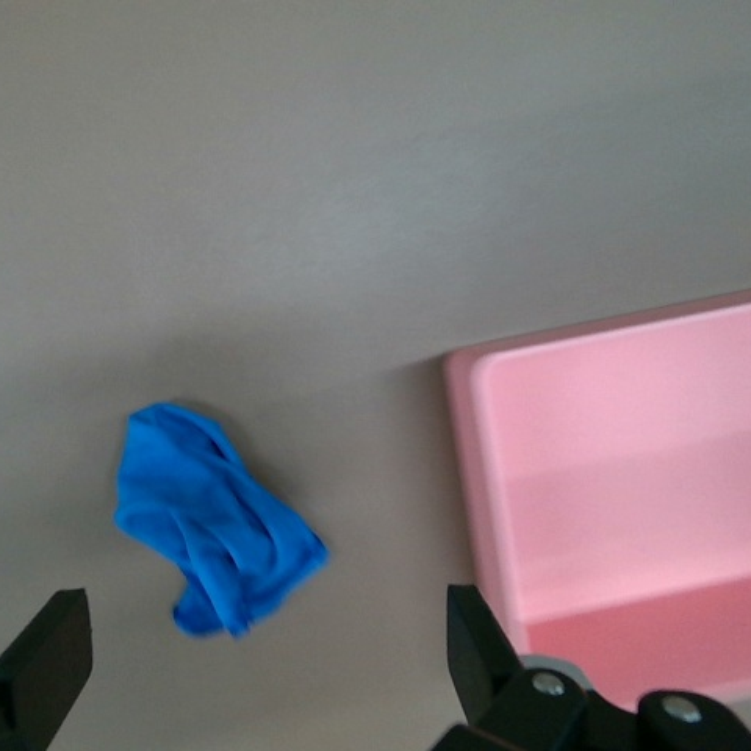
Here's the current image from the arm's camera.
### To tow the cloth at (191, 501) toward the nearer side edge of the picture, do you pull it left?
Yes

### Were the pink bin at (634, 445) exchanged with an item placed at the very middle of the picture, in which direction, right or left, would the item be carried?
Right

